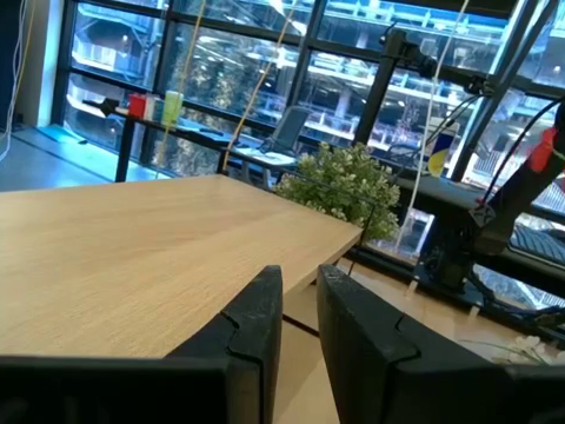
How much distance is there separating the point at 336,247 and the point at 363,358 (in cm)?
28.1

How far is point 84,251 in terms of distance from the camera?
0.673 feet

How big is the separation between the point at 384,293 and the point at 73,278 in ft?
1.88

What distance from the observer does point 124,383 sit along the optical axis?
3.4 cm

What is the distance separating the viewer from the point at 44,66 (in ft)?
11.32

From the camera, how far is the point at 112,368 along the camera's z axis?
3.4cm

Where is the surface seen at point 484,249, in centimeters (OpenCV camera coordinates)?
(35.1, 6.5, 69.0)

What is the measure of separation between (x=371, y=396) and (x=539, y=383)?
0.04m

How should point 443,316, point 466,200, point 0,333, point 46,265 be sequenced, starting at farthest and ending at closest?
point 466,200, point 443,316, point 46,265, point 0,333

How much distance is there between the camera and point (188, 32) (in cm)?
317.7

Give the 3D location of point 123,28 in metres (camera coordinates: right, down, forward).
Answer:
(-1.454, -1.668, 3.367)

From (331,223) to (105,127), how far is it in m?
3.83

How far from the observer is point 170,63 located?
129.11 inches

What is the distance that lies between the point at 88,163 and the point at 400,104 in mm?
2797

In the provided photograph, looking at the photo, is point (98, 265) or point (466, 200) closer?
point (98, 265)

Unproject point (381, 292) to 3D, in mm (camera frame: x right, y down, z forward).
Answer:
(170, 139, 671)

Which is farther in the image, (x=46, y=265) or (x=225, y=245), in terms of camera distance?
(x=225, y=245)

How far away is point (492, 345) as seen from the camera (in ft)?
1.98

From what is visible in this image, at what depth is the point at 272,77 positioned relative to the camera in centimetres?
314.2

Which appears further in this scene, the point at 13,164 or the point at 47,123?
the point at 47,123

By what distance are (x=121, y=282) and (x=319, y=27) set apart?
3178 mm

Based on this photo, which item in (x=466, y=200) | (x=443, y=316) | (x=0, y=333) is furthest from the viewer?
(x=466, y=200)

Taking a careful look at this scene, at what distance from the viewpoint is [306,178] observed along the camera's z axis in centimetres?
55.2
